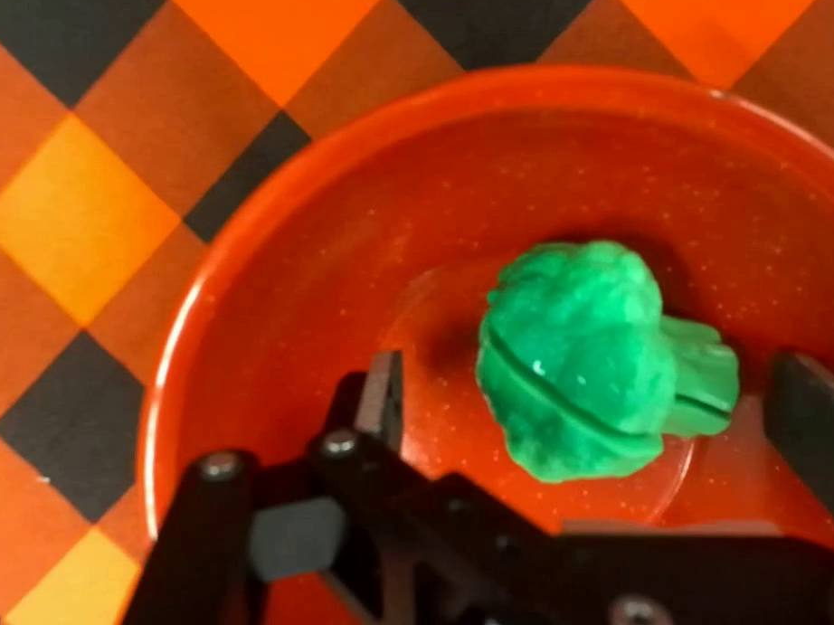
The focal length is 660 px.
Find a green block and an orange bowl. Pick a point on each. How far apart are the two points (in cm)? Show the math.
Green block: at (582, 364), depth ≈ 12.9 cm
Orange bowl: at (438, 164), depth ≈ 14.0 cm
Gap in the image plane ≈ 5.0 cm
Depth gap = 14.0 - 12.9 = 1.1 cm
Straight-line distance = sqrt(gap in the image plane^2 + depth gap^2) = sqrt(5.0^2 + 1.1^2) = 5.1 cm
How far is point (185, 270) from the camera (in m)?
0.187
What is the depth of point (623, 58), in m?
0.173
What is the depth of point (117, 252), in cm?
18.7
